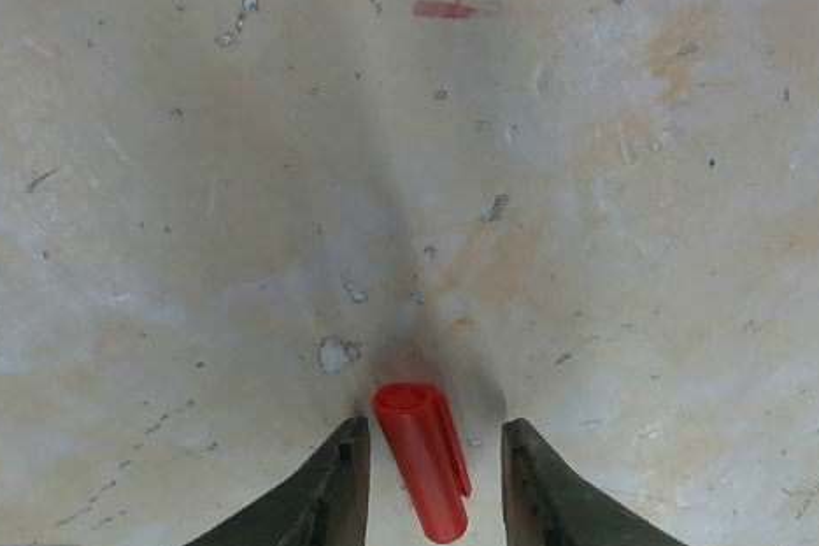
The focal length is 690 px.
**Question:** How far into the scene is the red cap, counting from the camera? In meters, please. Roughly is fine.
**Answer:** 0.14 meters

